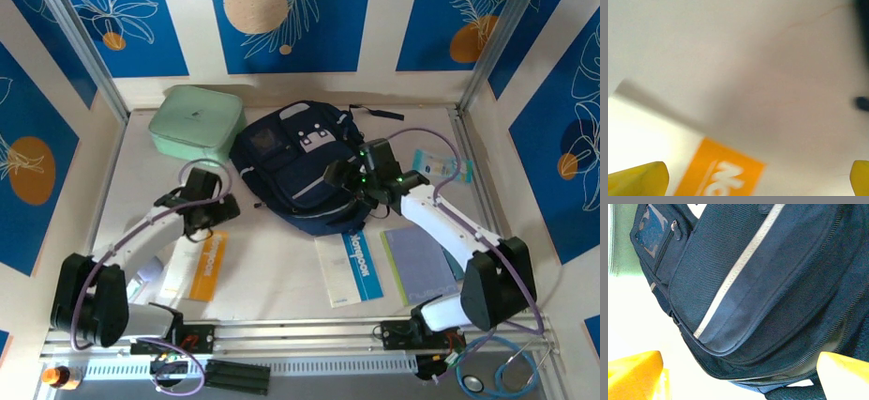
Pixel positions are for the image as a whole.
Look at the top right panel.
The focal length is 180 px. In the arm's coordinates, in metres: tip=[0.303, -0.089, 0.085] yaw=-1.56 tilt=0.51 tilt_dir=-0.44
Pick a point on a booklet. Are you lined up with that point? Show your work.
Booklet: pixel (716, 184)
Going straight down, the gripper lands at: (740, 143)
Error right in the picture ≈ -0.021 m
Error up in the picture ≈ -0.035 m
Picture right, in the arm's axes = (cos(yaw), sin(yaw)) = (cos(-1.56), sin(-1.56)) = (0.011, -1.000)
Picture up, in the arm's axes = (-sin(yaw), cos(yaw)) = (1.000, 0.011)
Move = error right × picture right + error up × picture up = -0.021 × (0.011, -1.000) + (-0.035) × (1.000, 0.011) = (-0.035, 0.021) m
Target = tip + move = (0.303, -0.089) + (-0.035, 0.021) = (0.268, -0.068) m
Distance to move = √((-0.035)² + 0.021²) = 0.041 m
Lined up (within 0.02 m)? 0.041 ≥ 0.02, so no
